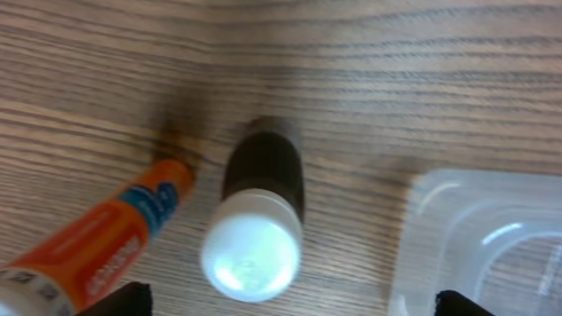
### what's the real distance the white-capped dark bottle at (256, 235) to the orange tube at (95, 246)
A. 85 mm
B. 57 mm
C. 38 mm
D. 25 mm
B

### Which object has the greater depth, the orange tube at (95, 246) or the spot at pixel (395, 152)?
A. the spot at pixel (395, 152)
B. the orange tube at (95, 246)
A

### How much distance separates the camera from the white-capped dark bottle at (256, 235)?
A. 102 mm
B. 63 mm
A

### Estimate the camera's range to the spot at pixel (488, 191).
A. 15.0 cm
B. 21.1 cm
B

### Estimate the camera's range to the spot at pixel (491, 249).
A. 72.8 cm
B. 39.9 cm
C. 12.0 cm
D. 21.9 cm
D

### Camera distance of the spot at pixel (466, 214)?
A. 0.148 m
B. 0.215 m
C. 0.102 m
B

